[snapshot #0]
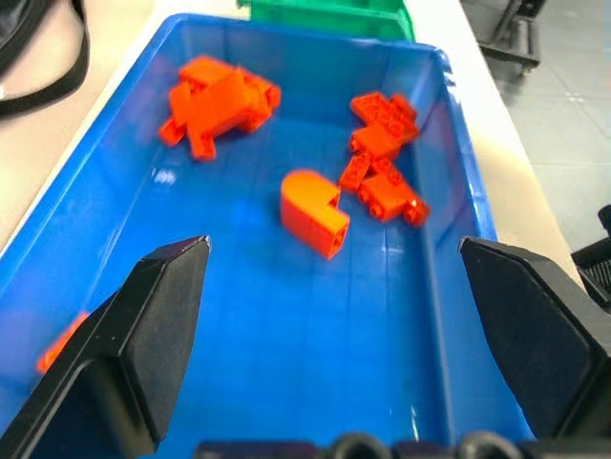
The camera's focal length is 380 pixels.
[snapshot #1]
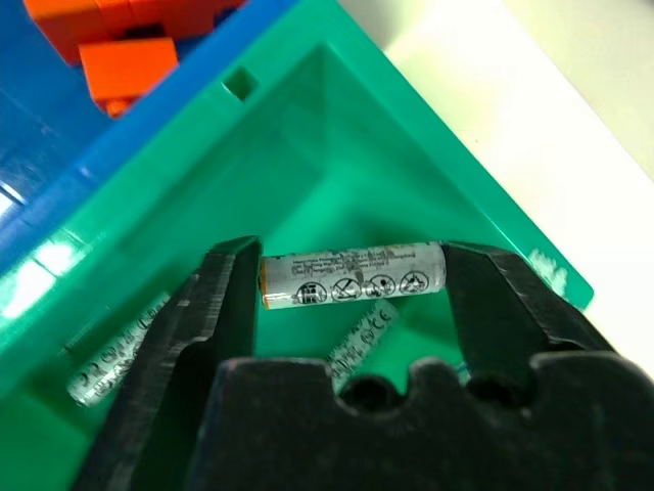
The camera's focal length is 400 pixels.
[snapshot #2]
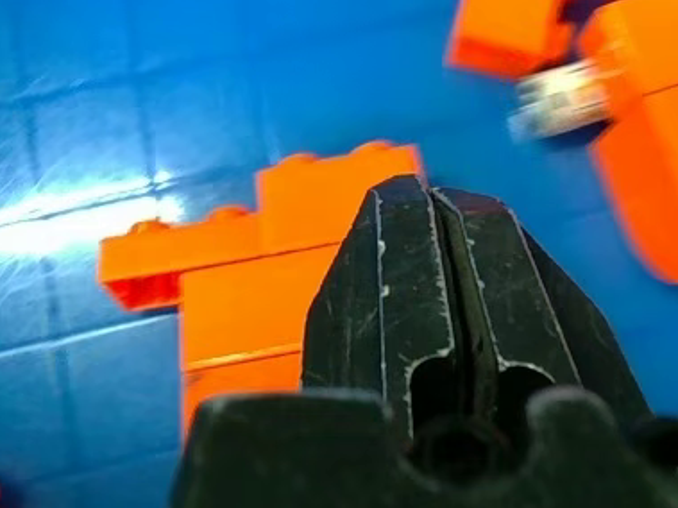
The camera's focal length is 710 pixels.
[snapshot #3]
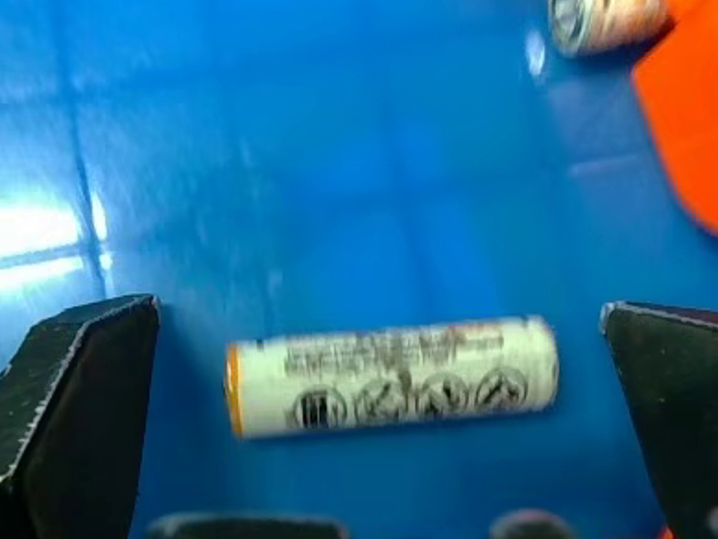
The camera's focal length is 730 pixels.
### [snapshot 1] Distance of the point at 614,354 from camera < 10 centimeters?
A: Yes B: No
A

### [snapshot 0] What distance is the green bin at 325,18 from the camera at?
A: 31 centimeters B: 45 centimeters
A

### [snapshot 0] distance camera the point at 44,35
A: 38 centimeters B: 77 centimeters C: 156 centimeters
A

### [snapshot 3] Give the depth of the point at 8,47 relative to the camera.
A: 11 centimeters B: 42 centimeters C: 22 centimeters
A

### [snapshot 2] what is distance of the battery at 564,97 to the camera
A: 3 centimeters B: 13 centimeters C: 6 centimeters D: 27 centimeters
B

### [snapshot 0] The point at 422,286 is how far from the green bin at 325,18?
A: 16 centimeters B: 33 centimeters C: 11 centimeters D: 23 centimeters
D

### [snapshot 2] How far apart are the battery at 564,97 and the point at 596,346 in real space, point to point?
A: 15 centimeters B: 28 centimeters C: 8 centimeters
C

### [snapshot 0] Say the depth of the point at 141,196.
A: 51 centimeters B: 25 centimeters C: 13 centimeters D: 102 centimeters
B

